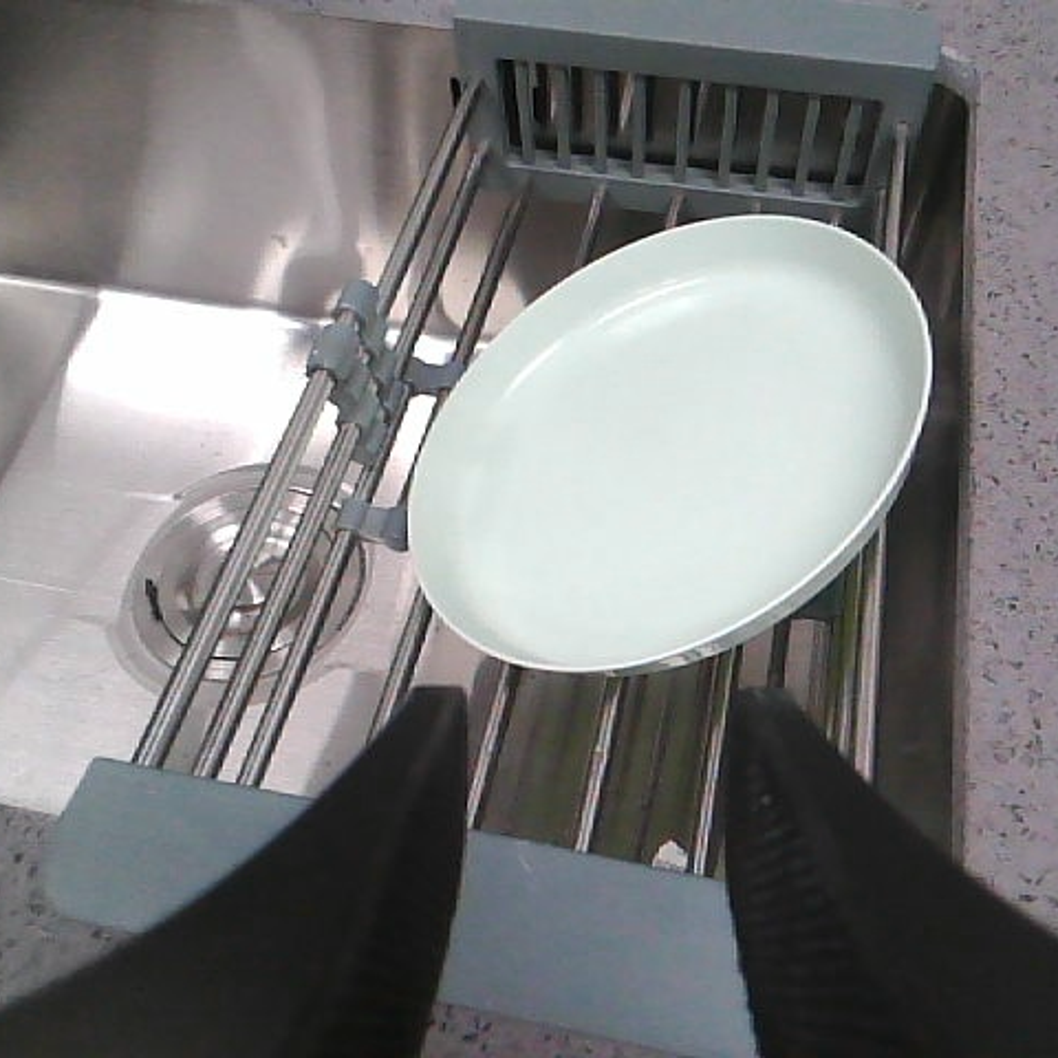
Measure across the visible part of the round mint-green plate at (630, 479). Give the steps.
Physical span ≈ 17.4 cm
Endpoints: (439, 613), (908, 285)
Span in the image = √((908 - 439)² + (613 - 285)²) = 572 px
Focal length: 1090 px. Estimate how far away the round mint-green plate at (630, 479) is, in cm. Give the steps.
Distance = focal length · physical span / span in the image = 1090 · 17.4 / 572 = 33.2 cm
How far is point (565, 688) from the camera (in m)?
0.357
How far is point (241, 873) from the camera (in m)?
0.079
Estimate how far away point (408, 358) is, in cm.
40.2
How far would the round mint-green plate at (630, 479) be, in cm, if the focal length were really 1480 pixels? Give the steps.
Distance = focal length · physical span / span in the image = 1480 · 17.4 / 572 = 45.0 cm
